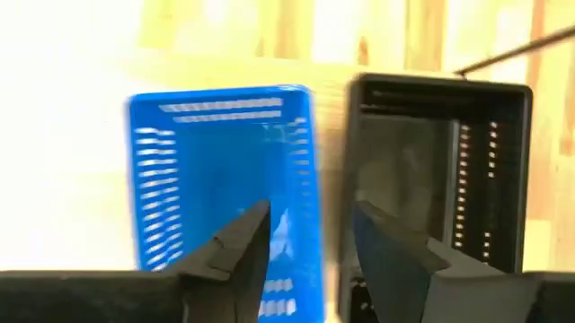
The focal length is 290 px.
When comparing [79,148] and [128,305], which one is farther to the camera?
[79,148]

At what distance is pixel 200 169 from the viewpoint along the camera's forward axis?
0.233m

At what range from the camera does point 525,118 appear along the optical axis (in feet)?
0.736

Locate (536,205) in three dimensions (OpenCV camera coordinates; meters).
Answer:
(0.252, 0.042, 0.293)

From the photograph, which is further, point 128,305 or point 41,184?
point 41,184

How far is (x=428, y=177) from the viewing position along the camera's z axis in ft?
0.868

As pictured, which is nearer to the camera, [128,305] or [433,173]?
[128,305]

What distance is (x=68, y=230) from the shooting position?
0.819 feet

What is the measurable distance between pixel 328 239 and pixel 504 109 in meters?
0.182

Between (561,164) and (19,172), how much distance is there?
1.677ft

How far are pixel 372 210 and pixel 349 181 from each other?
0.462 feet

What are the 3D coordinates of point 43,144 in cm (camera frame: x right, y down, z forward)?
(-21.2, -1.6, 24.9)

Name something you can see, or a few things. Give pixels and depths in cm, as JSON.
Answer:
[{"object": "blue basket", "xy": [225, 175], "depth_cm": 23.6}]

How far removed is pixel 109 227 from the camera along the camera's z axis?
25.2 centimetres

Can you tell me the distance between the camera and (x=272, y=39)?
271 mm

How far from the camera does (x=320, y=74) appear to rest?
255 millimetres

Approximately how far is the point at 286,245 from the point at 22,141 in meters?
0.245

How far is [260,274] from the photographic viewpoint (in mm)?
83
